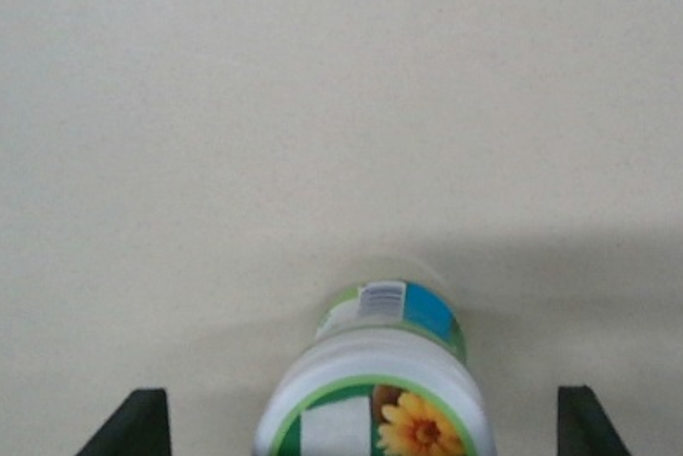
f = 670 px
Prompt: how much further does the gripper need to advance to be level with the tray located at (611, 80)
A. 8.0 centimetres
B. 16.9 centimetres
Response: A

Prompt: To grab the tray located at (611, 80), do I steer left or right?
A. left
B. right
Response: B

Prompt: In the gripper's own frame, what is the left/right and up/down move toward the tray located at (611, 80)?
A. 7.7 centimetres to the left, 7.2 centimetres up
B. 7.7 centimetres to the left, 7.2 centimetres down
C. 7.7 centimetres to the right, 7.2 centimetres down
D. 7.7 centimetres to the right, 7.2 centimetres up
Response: D

